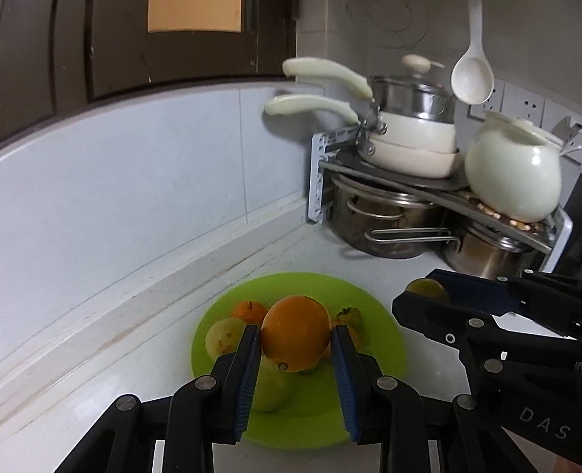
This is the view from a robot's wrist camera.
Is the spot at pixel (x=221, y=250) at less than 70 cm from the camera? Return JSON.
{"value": true}

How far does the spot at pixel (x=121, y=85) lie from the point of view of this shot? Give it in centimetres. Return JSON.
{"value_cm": 24.2}

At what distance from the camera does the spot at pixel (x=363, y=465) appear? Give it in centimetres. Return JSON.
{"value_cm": 16.2}

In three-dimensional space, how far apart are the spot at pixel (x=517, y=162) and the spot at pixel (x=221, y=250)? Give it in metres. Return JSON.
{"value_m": 0.407}

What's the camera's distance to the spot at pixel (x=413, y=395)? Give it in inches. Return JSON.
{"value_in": 2.6}

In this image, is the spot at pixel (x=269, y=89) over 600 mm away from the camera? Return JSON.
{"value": false}

